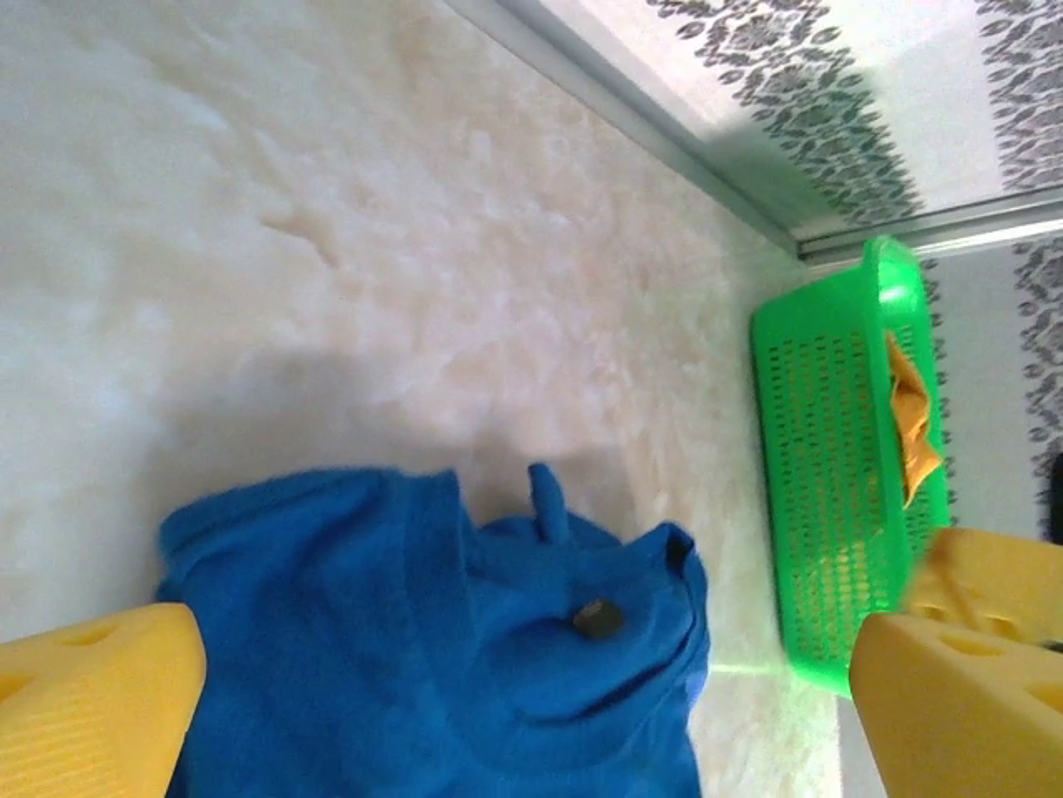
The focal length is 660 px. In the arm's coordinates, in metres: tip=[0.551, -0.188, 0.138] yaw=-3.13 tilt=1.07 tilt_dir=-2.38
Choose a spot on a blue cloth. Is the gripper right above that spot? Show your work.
Blue cloth: pixel (396, 652)
Spot straight below the gripper: (208, 598)
Offset right in the picture ~ 0.036 m
Offset up in the picture ~ -0.014 m
Picture right, in the arm's axes = (cos(yaw), sin(yaw)) = (cos(-3.13), sin(-3.13)) = (-1.000, -0.012)
Picture up, in the arm's axes = (-sin(yaw), cos(yaw)) = (0.012, -1.000)
Move = offset right * picture right + offset up * picture up = 0.036 * (-1.000, -0.012) + (-0.014) * (0.012, -1.000) = (-0.036, 0.014) m
Target = tip + move = (0.551, -0.188) + (-0.036, 0.014) = (0.515, -0.174) m
Length of the move = sqrt((-0.036)**2 + 0.014**2) = 0.039 m
Lined up (within 0.02 m)? 0.039 >= 0.02, so no
